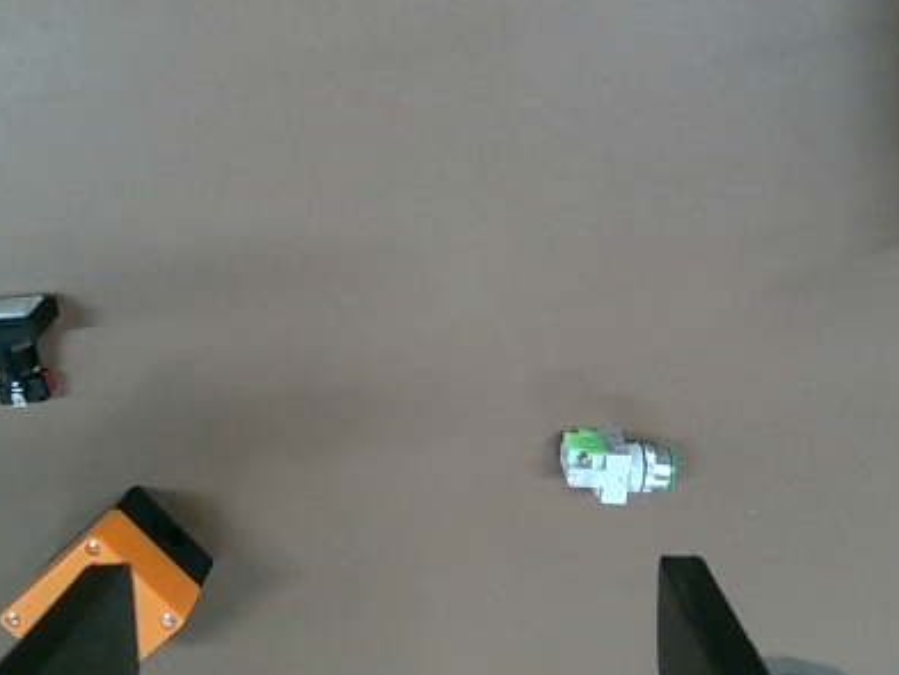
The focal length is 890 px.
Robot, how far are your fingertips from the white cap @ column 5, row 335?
Roughly 39.7 centimeters.
